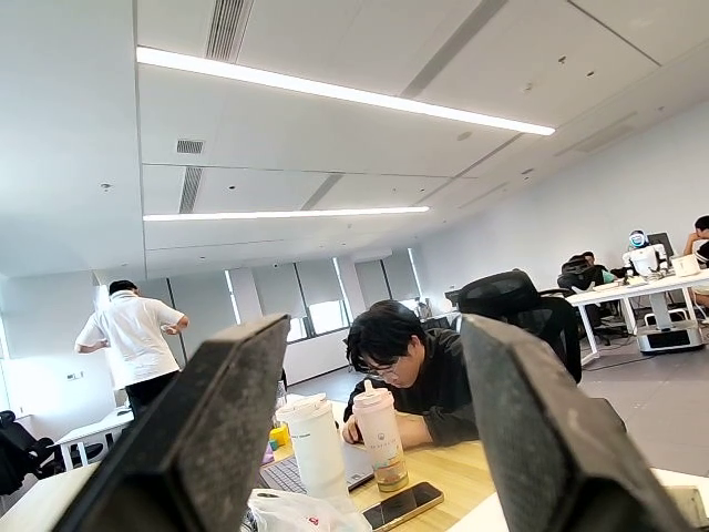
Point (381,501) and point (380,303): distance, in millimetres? ~467 mm
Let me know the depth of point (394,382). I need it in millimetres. ~914 mm
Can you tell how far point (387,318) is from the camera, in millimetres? ~873 mm
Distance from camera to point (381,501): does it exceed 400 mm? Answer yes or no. yes
